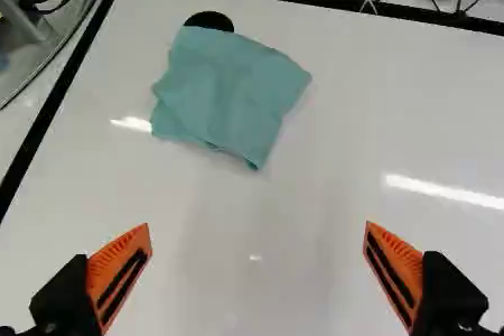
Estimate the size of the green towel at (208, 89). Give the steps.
True size ≈ 18.8 cm
Edge pixels: (166, 72), (281, 120)
Apparent size = √((281 - 166)² + (120 - 72)²) = 125 px
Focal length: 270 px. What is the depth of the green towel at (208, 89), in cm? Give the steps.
Distance = focal length · true size / apparent size = 270 · 18.8 / 125 = 40.6 cm
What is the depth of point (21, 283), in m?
0.319
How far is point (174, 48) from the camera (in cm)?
41.5
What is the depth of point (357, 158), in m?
0.381
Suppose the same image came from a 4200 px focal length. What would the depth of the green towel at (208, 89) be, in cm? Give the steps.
Distance = focal length · true size / apparent size = 4200 · 18.8 / 125 = 631.7 cm
